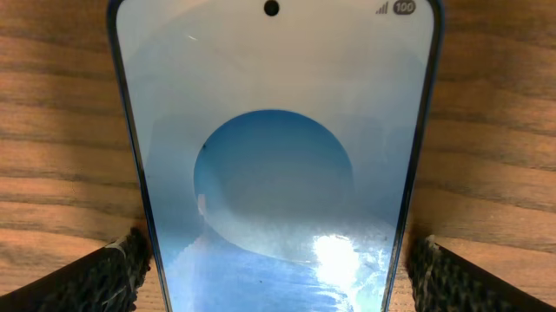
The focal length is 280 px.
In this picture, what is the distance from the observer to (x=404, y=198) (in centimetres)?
7.9

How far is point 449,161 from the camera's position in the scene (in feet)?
0.27

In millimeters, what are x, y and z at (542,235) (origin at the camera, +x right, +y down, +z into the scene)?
(86, 26, 92)

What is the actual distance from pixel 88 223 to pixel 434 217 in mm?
114

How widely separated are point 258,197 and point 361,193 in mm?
29

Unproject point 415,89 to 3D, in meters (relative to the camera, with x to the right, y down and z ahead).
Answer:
(0.032, -0.016, 0.067)

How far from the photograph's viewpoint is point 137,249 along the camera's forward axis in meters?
0.10

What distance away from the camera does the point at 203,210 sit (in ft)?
0.27

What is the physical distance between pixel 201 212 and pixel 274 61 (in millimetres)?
47

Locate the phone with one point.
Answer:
[274, 130]

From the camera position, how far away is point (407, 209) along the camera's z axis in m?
0.08

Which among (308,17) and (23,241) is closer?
(308,17)

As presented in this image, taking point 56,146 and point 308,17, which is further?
point 56,146

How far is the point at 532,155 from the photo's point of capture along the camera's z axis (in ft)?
0.27

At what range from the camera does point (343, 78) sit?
2.60 inches

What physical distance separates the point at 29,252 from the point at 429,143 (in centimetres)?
13.8

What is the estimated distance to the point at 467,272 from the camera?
0.07 metres

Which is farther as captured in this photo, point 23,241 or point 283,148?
point 23,241
